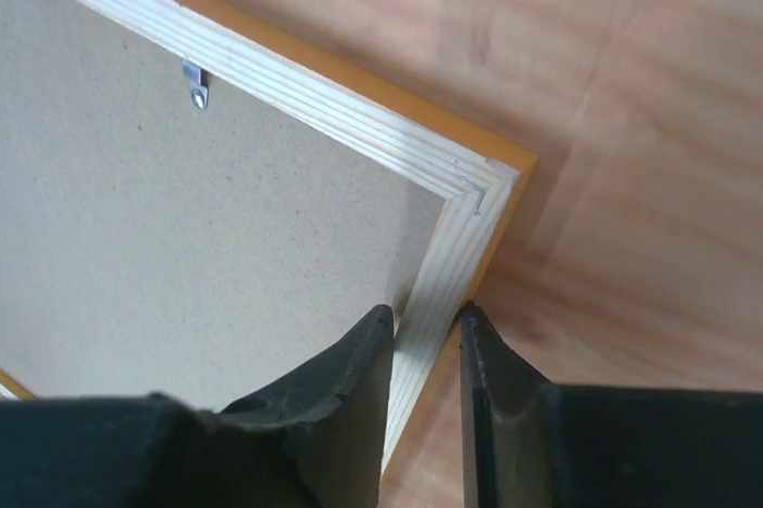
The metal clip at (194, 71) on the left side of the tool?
yes
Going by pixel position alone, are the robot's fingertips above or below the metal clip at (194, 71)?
below
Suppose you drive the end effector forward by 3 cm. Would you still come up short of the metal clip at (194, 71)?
yes
